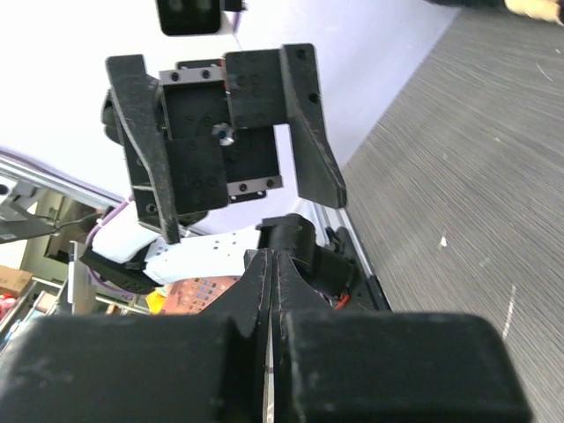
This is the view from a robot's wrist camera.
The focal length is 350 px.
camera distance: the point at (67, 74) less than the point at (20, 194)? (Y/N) Y
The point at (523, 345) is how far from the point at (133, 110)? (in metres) 0.330
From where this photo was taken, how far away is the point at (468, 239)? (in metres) 0.359
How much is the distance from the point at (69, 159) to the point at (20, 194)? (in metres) 0.140
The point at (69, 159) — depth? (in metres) 0.693
